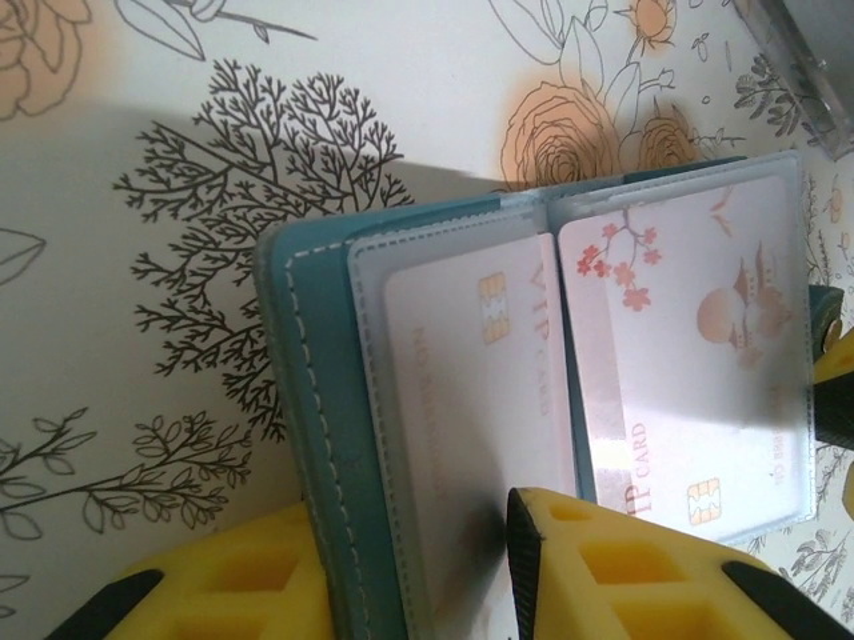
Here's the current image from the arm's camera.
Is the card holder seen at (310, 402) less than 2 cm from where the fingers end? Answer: no
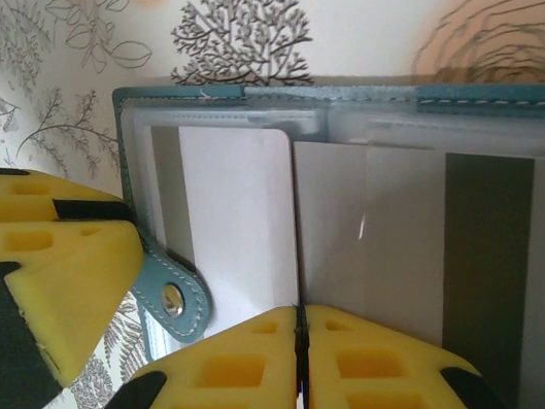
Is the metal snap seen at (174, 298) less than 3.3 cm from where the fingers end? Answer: no
